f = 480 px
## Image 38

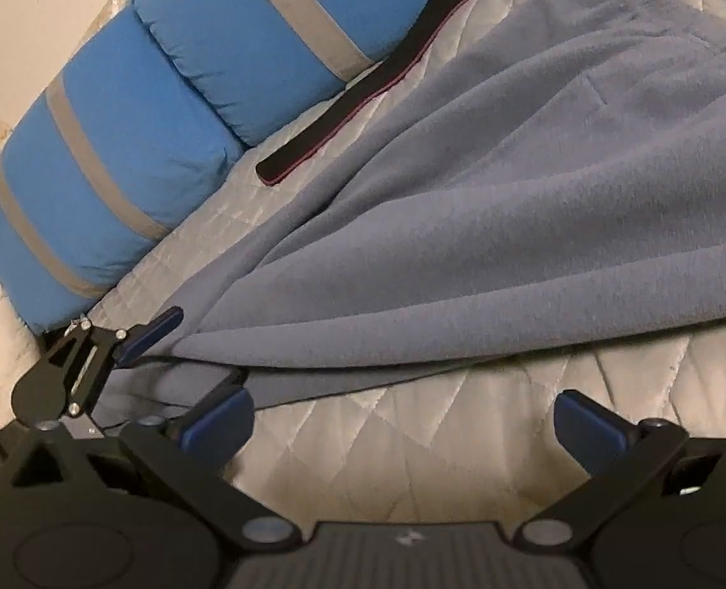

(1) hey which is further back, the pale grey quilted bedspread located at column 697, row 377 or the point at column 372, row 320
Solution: The point at column 372, row 320.
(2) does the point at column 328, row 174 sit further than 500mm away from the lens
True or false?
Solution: False.
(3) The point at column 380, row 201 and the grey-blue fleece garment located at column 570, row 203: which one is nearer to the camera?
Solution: The grey-blue fleece garment located at column 570, row 203.
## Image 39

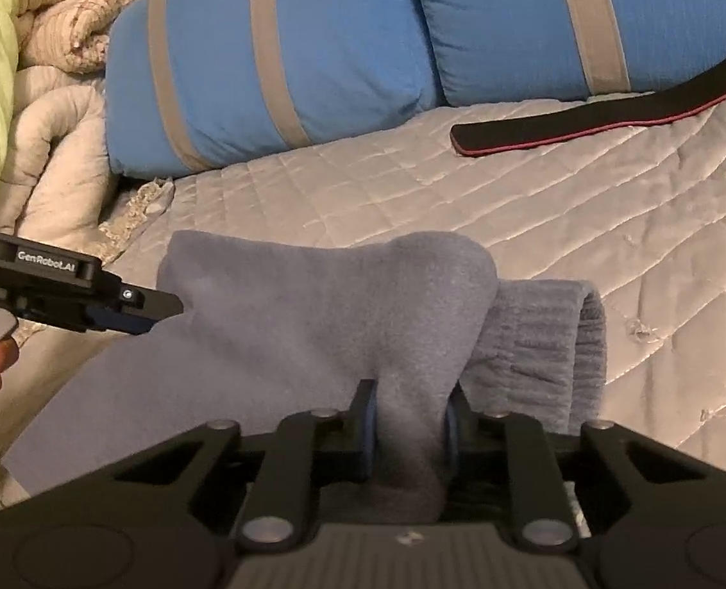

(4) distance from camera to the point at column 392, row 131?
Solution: Roughly 504mm.
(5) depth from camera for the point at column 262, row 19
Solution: Roughly 529mm.
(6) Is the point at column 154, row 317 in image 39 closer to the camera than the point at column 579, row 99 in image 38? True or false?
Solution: False.
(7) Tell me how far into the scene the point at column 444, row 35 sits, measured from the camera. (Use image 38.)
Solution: Roughly 395mm.
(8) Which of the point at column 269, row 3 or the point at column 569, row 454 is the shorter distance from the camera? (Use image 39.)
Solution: The point at column 569, row 454.
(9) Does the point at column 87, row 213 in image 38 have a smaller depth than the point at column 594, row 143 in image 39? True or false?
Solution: False.
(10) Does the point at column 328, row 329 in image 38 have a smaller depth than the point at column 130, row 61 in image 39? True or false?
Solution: True.
